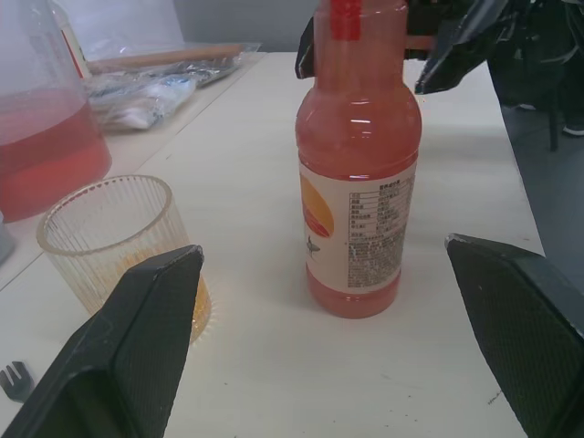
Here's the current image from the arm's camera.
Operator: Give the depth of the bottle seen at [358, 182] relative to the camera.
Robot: 0.173 m.
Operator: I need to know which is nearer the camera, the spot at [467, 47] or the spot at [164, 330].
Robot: The spot at [164, 330].
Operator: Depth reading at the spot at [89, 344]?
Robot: 0.058 m.
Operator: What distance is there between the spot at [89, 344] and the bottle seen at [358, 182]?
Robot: 0.137 m.
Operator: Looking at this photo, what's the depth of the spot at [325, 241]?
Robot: 0.200 m.
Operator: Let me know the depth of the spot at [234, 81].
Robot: 0.592 m.
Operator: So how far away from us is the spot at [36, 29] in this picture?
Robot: 0.305 m.
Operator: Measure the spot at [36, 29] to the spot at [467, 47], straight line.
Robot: 0.344 m.
